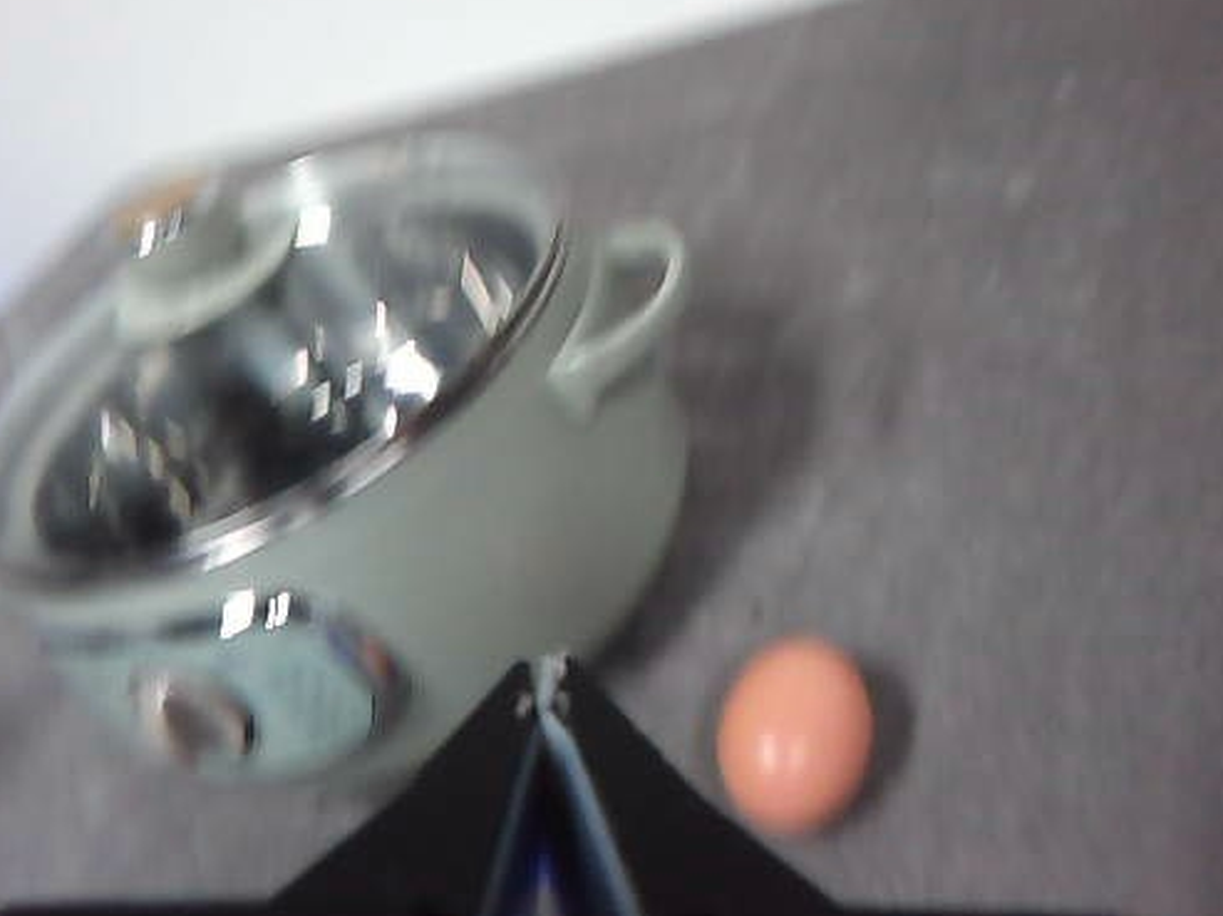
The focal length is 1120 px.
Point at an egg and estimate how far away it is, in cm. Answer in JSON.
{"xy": [800, 711], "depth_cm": 32.3}
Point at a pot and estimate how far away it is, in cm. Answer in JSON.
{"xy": [462, 413], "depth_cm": 31.9}
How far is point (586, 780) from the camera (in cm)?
9.9
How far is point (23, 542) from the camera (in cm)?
39.0
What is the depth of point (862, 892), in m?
0.31
